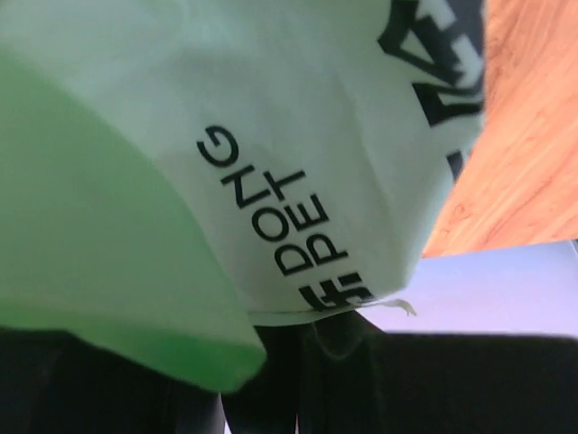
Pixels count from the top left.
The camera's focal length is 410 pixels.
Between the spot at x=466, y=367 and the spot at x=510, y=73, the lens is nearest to the spot at x=466, y=367.
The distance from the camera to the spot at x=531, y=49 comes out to 27 cm.
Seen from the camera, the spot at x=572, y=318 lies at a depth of 65 cm.
